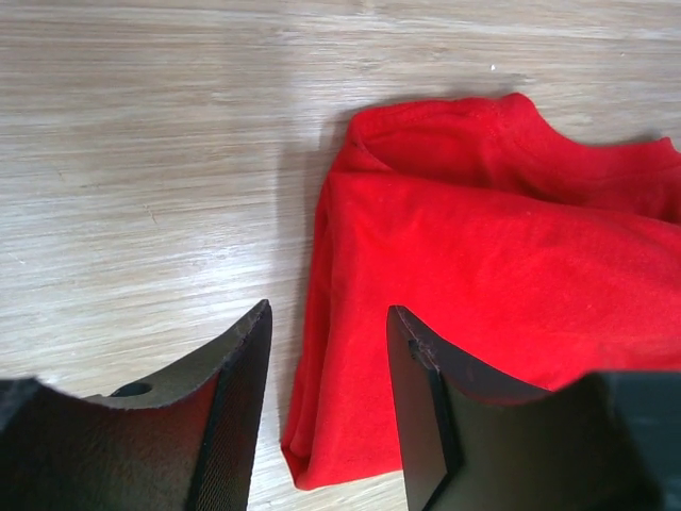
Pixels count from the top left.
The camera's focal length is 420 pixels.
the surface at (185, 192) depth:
6.9 inches
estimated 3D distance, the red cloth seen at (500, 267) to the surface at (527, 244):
0.7 inches
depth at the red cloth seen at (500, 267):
8.0 inches
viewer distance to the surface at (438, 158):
8.0 inches
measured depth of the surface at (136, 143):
6.4 inches
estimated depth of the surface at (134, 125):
6.3 inches
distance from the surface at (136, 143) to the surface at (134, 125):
0.3 inches
